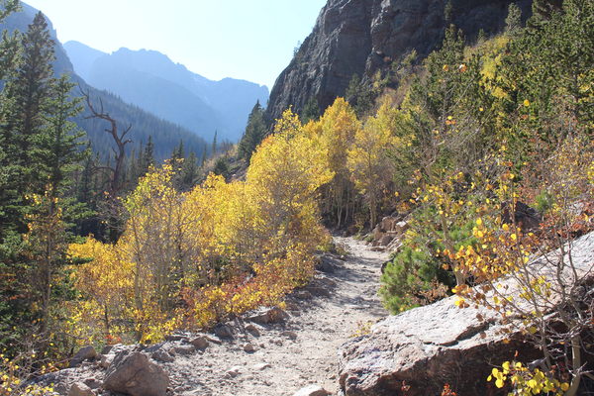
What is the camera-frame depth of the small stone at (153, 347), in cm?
635.2
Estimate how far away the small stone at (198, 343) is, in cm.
708.2
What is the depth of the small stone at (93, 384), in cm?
491.4
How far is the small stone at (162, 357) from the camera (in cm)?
608.4
